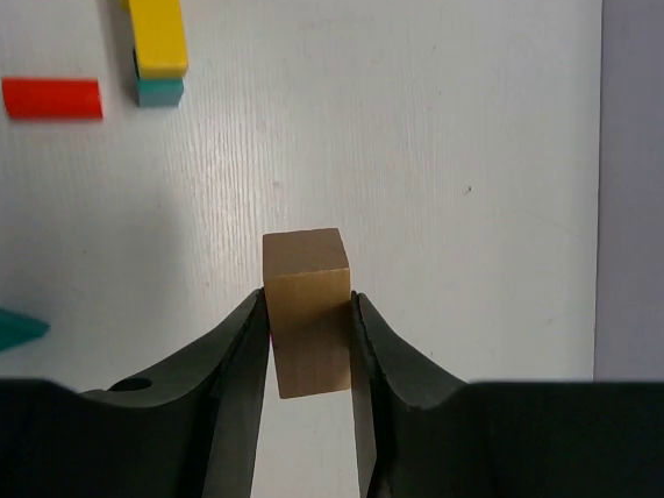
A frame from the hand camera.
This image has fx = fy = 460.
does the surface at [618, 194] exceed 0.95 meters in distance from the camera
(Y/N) N
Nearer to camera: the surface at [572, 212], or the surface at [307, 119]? The surface at [307, 119]
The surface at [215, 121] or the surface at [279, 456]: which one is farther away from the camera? The surface at [279, 456]
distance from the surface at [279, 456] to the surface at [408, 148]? Approx. 0.277 meters
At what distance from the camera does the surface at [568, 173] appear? Approx. 0.458 meters
